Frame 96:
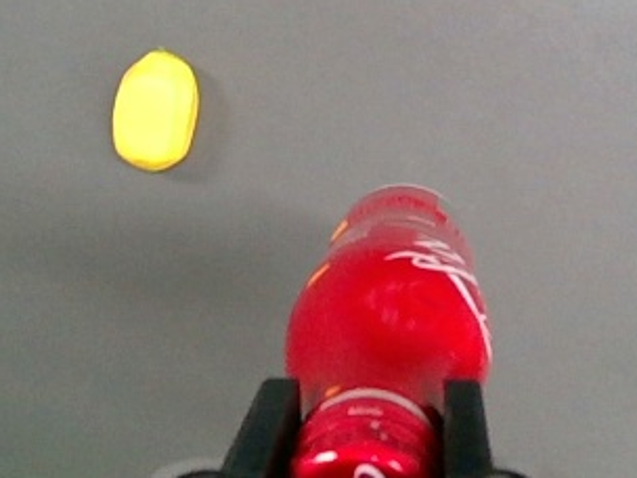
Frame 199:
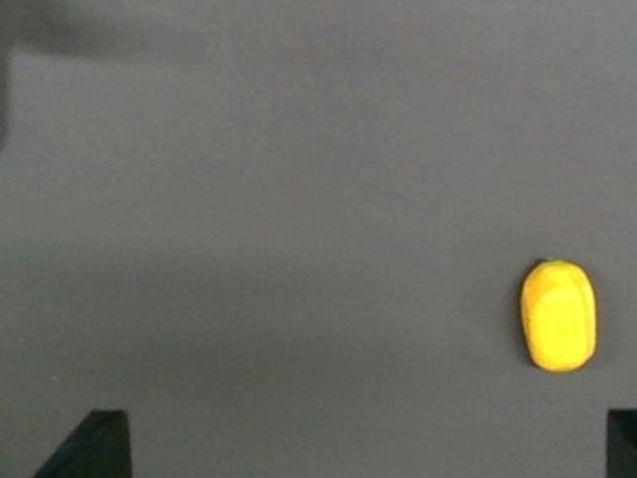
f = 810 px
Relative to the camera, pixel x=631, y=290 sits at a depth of 0.581 m.
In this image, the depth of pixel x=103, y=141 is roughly 0.609 m.
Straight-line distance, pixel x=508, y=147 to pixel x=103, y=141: 0.296 m.
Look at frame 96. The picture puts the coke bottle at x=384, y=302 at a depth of 0.175 m.
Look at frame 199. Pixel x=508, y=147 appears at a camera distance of 0.570 m.
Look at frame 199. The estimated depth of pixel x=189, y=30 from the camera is 0.582 m.
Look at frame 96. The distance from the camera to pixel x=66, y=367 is 0.638 m.
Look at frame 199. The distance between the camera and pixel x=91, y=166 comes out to 0.614 m.
